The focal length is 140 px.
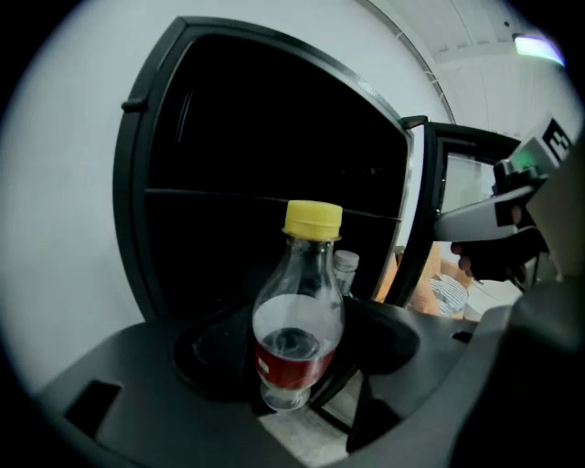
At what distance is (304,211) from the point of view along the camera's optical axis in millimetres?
62

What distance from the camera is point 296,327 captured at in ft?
0.202

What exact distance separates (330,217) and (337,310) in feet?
0.166

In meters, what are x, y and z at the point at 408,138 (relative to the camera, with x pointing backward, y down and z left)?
(-0.172, -0.165, -0.199)

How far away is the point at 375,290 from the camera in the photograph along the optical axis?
0.250 meters

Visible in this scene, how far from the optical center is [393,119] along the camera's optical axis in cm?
14.7

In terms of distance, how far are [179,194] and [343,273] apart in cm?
21.7

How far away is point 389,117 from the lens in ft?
0.469

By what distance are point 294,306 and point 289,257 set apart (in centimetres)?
2.5

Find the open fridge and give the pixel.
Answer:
[135,202]

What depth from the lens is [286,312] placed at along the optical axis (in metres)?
0.063

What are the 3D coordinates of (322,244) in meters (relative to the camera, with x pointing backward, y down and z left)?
(-0.066, 0.006, -0.014)

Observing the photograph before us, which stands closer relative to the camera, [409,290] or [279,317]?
[279,317]

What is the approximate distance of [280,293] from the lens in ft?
0.221

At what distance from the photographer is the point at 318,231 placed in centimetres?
6.3
